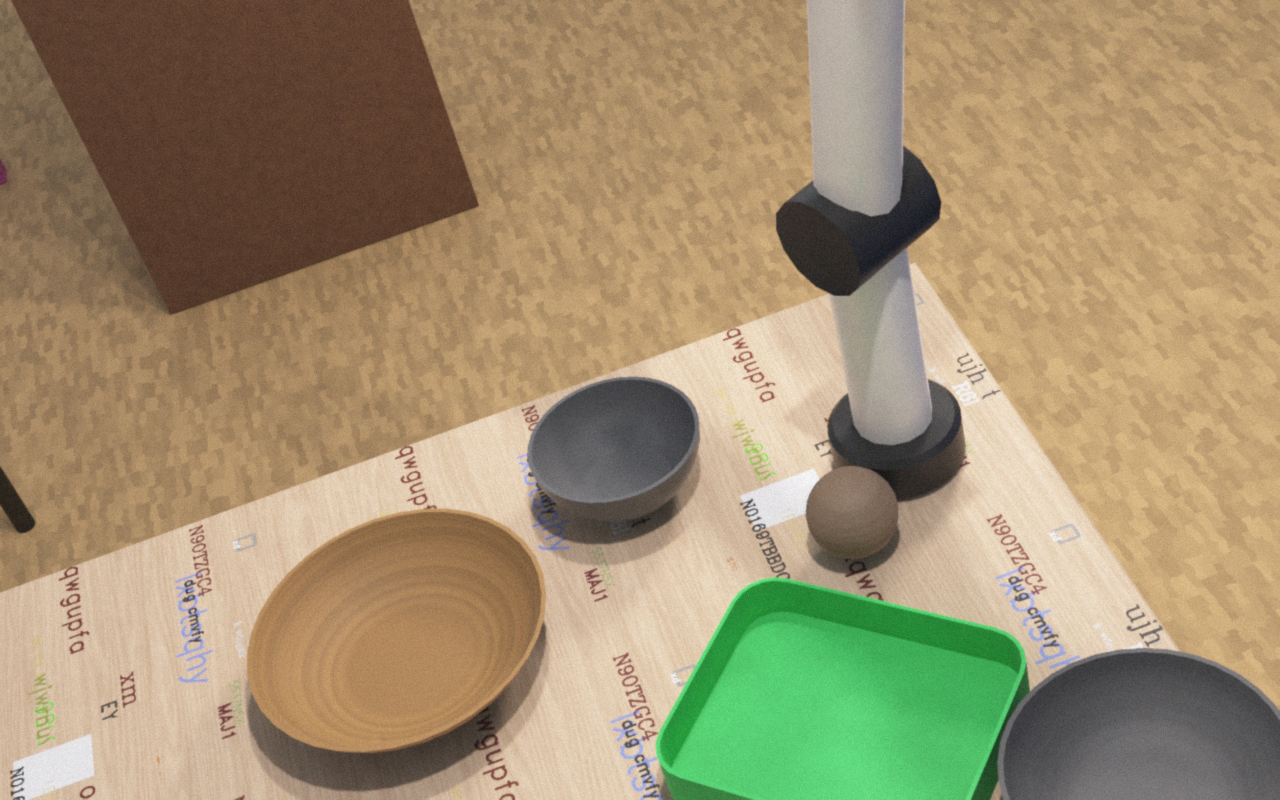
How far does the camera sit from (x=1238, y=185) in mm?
2590

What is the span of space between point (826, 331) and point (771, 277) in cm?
133.7

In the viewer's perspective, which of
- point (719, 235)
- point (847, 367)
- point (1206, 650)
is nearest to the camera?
point (847, 367)

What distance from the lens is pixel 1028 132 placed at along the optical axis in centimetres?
277.5

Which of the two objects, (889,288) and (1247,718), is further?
(889,288)

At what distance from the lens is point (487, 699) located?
1104 millimetres

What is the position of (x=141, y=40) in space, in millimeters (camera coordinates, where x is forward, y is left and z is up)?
(2610, 687, 495)

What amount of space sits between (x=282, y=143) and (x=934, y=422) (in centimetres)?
176.9

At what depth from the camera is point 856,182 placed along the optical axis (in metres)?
1.04

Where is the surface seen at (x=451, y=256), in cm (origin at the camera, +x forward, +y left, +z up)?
(285.8, 28.4, 21.6)

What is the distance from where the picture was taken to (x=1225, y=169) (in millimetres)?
2620

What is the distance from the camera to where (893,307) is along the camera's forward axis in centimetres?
111.6

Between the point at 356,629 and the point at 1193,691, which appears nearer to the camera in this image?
the point at 1193,691

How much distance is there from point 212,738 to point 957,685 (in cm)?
46.1

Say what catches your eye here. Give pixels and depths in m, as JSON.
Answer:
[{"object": "tray", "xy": [841, 702], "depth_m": 1.094}, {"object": "bowl", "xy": [396, 631], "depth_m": 1.207}]

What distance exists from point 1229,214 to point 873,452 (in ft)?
5.04

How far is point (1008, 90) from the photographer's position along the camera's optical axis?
2.86 m

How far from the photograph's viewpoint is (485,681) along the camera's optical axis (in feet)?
3.80
